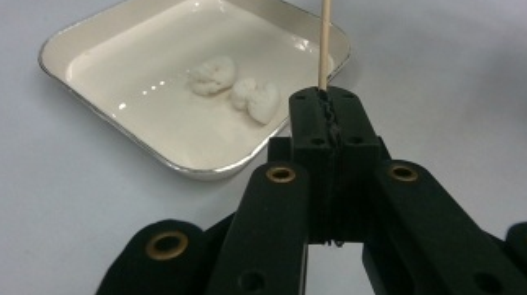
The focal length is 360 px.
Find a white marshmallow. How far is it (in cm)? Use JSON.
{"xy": [214, 75], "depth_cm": 21.0}
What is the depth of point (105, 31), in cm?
23.8
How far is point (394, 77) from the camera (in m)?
0.25
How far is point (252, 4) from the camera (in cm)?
27.7
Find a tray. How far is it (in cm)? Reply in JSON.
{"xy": [123, 57], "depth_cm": 23.2}
